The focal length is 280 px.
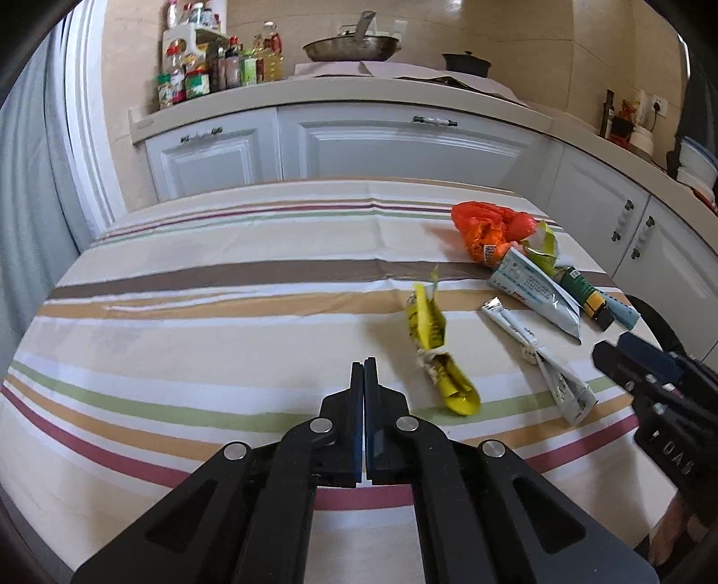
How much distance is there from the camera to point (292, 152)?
0.607 meters

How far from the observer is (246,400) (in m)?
0.139

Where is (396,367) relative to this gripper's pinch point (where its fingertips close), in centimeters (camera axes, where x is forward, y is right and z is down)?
(3.1, 2.0, 0.5)

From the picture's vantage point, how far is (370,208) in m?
0.320

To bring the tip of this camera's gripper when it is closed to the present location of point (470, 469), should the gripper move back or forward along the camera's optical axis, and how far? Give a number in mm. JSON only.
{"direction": "back", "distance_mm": 66}

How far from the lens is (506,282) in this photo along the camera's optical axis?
199 mm

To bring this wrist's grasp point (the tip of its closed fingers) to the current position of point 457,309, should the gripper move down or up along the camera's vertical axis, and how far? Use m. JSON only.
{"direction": "up", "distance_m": 0.029}

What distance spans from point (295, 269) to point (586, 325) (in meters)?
0.269

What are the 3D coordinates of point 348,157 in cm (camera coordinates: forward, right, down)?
(63.6, -3.6, -36.9)

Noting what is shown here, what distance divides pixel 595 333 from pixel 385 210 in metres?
0.266

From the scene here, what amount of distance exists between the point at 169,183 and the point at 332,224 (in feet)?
2.059

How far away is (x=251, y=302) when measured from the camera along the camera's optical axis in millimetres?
197

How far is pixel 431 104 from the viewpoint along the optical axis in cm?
53.8

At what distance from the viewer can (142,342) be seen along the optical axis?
160mm

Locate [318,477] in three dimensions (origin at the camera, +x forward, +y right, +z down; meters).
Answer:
(0.065, -0.012, 0.049)

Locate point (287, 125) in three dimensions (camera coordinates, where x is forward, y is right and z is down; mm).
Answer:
(553, -183, -428)

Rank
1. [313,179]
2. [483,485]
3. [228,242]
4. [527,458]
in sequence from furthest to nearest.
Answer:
[313,179]
[228,242]
[527,458]
[483,485]

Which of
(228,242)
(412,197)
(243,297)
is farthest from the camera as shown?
(412,197)

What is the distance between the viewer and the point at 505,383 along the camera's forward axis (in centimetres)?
15.2

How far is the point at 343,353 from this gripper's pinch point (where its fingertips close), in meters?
0.039

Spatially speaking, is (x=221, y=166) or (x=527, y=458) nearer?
(x=527, y=458)

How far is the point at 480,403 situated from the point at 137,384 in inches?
8.67

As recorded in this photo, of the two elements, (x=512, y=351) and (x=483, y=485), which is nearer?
(x=483, y=485)

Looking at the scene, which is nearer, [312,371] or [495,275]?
[312,371]

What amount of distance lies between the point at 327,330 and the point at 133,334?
6.46 inches

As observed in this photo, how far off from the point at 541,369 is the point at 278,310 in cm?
18.9

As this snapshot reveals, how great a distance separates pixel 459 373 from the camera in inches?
5.41
